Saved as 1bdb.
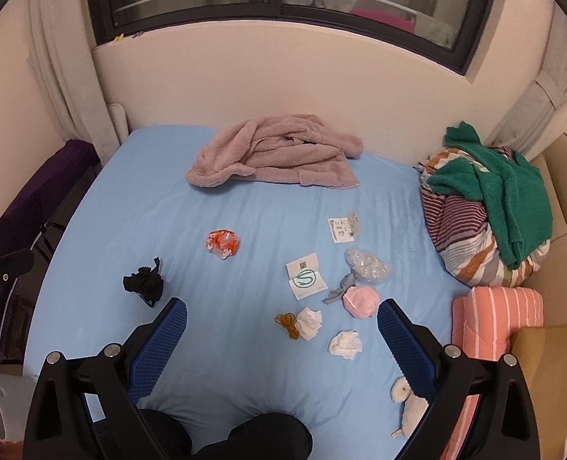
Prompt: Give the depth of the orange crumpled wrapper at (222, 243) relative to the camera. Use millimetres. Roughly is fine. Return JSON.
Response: {"estimate_mm": 634}

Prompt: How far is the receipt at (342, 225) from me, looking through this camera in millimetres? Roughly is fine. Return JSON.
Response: {"estimate_mm": 743}

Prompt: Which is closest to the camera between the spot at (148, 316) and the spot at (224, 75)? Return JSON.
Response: {"estimate": "spot at (148, 316)"}

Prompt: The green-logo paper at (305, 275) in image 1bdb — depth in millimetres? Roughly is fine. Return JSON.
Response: {"estimate_mm": 646}

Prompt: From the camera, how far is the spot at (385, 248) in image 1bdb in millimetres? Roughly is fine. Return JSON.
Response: {"estimate_mm": 714}

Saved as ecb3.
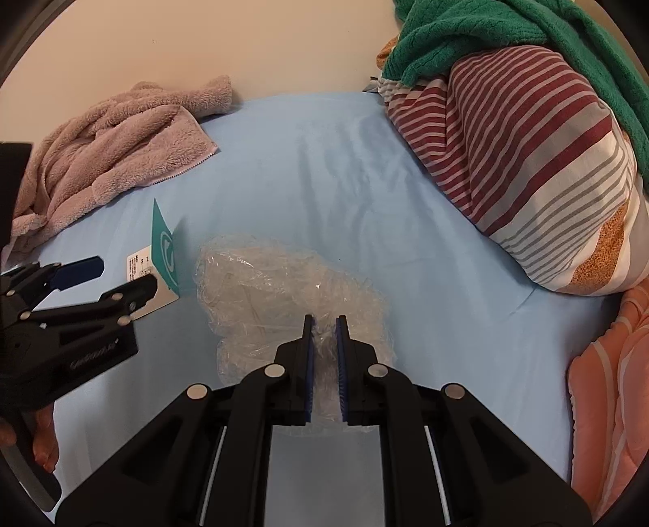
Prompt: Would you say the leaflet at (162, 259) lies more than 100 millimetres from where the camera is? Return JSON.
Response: {"estimate": true}

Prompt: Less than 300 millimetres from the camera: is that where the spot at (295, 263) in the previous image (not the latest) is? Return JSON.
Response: {"estimate": false}

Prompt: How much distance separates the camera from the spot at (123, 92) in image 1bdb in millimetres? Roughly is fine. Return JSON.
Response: {"estimate_mm": 798}

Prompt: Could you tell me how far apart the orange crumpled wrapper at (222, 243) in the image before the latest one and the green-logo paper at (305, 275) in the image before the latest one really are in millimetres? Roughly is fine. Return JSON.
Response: {"estimate_mm": 243}

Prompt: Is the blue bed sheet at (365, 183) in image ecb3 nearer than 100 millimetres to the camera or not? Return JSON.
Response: {"estimate": false}

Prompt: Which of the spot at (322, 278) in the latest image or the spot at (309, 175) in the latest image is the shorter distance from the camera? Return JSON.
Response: {"estimate": "spot at (322, 278) in the latest image"}

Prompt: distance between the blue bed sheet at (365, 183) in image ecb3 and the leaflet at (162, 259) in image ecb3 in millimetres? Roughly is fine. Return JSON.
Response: {"estimate_mm": 236}

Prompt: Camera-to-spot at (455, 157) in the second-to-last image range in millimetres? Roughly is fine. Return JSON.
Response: {"estimate_mm": 699}

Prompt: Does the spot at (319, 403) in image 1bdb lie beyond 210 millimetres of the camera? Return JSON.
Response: {"estimate": true}

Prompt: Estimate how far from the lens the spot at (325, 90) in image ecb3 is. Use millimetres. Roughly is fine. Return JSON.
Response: {"estimate_mm": 454}

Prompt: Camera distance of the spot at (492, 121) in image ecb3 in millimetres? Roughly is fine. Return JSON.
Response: {"estimate_mm": 159}

